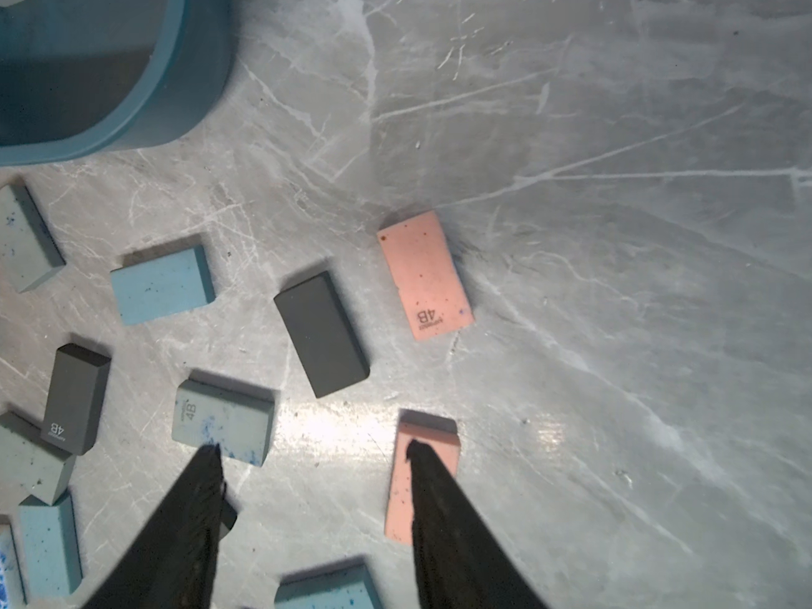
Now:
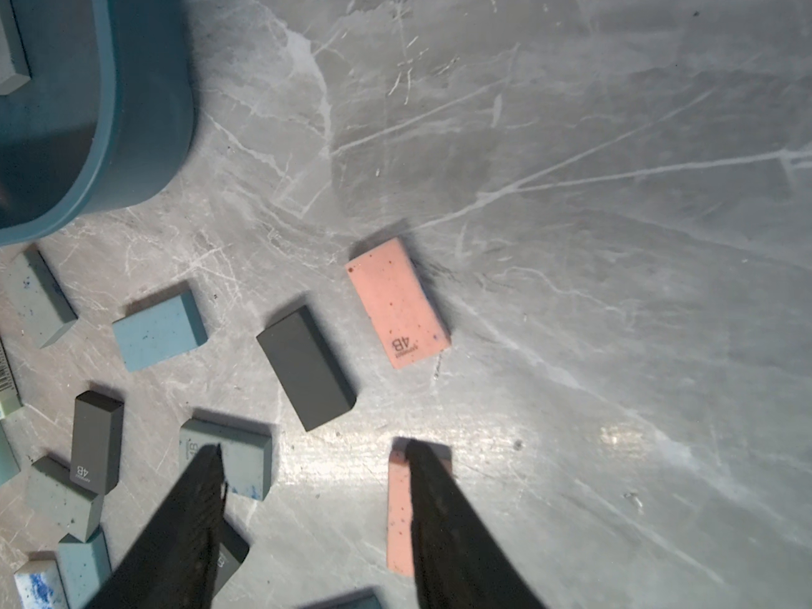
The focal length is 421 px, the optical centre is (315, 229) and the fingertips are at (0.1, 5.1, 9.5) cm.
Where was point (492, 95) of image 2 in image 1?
[541, 82]
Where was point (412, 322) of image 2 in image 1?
[440, 295]
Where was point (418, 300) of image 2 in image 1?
[449, 274]
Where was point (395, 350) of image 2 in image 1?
[419, 322]
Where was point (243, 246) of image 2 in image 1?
[266, 204]
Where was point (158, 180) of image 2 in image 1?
[185, 123]
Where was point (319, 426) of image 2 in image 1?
[328, 394]
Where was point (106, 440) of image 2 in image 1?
[89, 398]
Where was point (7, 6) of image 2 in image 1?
out of view
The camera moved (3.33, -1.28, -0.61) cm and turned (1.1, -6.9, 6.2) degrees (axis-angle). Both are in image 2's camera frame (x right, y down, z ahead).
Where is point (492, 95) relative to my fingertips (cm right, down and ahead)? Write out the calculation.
Same point in image 1: (541, 82)
Lens distortion: small
Corrected for the turn = (541, 82) rotated by (-1.1, 6.9, -6.2) degrees = (590, 53)
Disparity in x = 590 - 492 = 98 px
Pixels from centre = 590 - 315 = 275 px
Depth = (focal length * move right - pixels from centre * move ahead) / disparity = (421 * 3.33 - 275 * (-0.61)) / 98 = (1401.93 - (-167.75)) / 98 = 1569.68 / 98 = 16.0 cm
Right of the camera ~ 6.8 cm
Down from the camera ~ -4.8 cm
Offset = (right, down, depth) - fingertips = (6.8, -4.8, 16.0) - (0.1, 5.1, 9.5) = (6.7, -9.9, 6.5) cm
Between the fingers? no
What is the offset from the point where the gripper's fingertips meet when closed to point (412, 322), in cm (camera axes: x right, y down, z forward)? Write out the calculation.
Same point in image 1: (440, 295)
Lens distortion: small
Corrected for the turn = (440, 295) rotated by (-1.1, 6.9, -6.2) degrees = (505, 289)
Disparity in x = 505 - 412 = 93 px
Pixels from centre = 505 - 315 = 190 px
Depth = (focal length * move right - pixels from centre * move ahead) / disparity = (421 * 3.33 - 190 * (-0.61)) / 93 = (1401.93 - (-115.9)) / 93 = 1517.83 / 93 = 16.3 cm
Right of the camera ~ 3.8 cm
Down from the camera ~ 3.4 cm
Offset = (right, down, depth) - fingertips = (3.8, 3.4, 16.3) - (0.1, 5.1, 9.5) = (3.7, -1.7, 6.8) cm
Between the fingers? no
